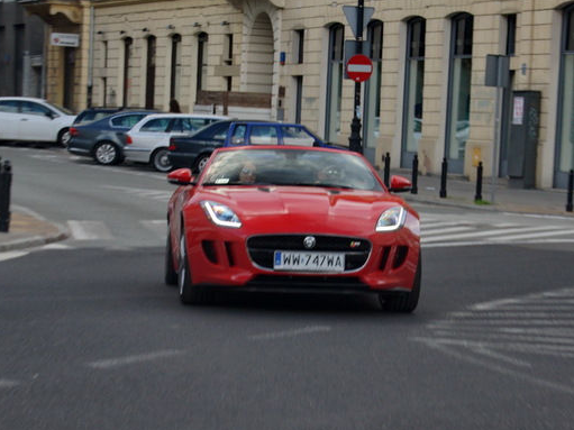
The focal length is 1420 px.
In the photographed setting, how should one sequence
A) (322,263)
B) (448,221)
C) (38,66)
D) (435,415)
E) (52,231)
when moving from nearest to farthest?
(435,415) → (322,263) → (52,231) → (448,221) → (38,66)

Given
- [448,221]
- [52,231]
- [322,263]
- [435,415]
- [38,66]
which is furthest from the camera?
[38,66]

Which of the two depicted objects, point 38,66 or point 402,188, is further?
point 38,66

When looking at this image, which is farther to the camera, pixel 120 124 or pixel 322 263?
pixel 120 124

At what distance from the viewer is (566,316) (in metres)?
11.0

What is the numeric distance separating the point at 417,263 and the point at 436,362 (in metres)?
2.26

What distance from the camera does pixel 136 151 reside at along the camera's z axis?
36665mm

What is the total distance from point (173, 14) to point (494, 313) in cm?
4190

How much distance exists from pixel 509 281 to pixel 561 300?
158 centimetres

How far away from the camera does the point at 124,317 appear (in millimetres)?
10031

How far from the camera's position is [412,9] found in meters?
37.7

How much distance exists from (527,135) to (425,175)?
16.9 ft

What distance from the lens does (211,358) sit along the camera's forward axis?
8.21 meters

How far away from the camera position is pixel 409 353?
8725 mm

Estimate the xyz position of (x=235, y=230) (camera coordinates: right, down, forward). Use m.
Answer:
(-0.37, 0.11, 10.25)

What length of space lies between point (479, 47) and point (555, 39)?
10.1 feet

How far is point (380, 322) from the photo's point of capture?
1022 cm

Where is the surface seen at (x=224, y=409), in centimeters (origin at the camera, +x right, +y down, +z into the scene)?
(-30, 92, 670)

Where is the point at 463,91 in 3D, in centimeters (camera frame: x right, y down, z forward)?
(449, -315, 3619)

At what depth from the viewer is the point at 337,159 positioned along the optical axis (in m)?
11.9

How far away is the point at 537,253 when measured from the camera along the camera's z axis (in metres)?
17.1

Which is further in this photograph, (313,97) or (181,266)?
(313,97)

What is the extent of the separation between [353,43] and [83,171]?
23.7 ft
